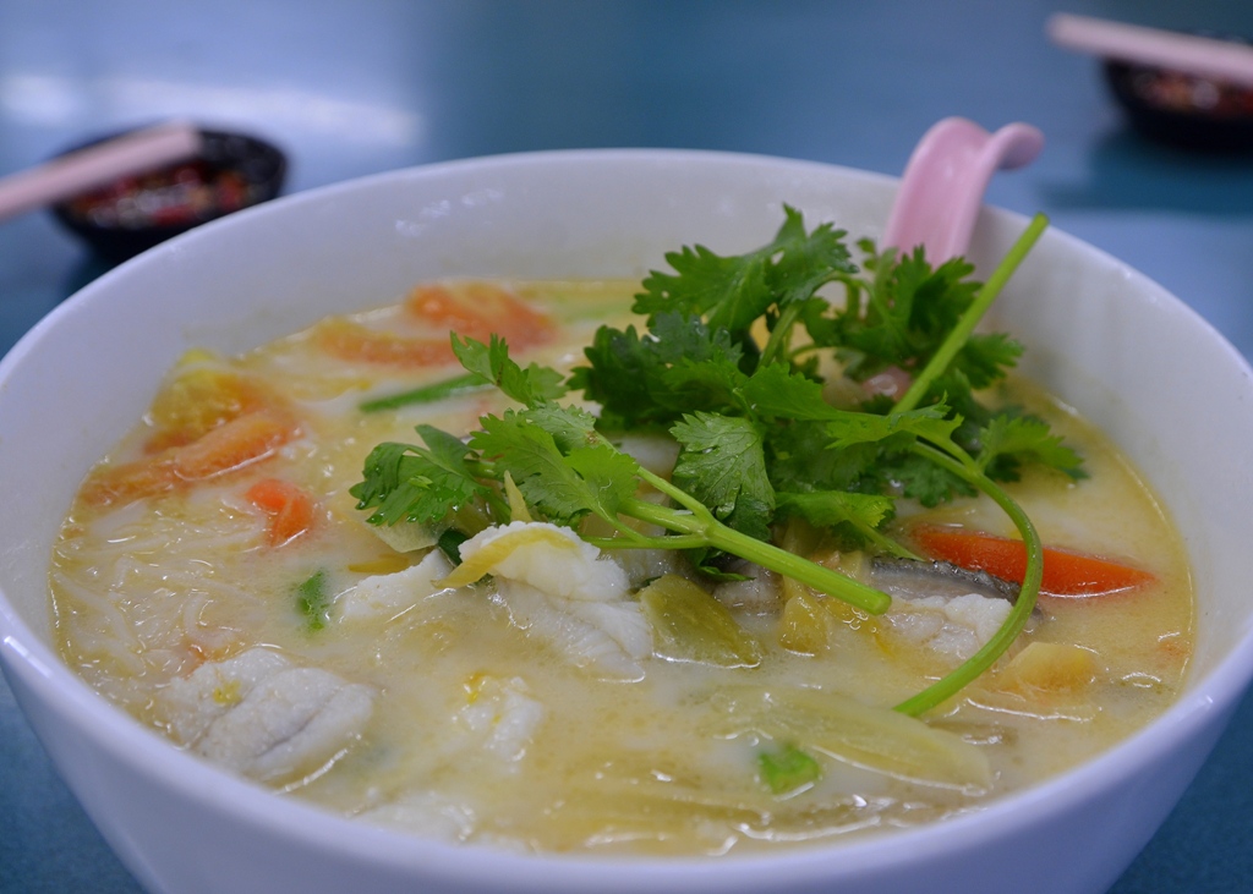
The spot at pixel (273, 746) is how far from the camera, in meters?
I'd say 0.311 m.
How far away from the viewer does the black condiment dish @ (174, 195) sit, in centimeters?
Close to 55.7 cm.
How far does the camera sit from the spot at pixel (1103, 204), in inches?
Around 23.3 in.
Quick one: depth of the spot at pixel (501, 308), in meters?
Roughly 0.463 m from the viewpoint.
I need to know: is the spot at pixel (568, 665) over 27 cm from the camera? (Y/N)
Y
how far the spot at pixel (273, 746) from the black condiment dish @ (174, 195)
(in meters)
Somewhere around 0.285 m.
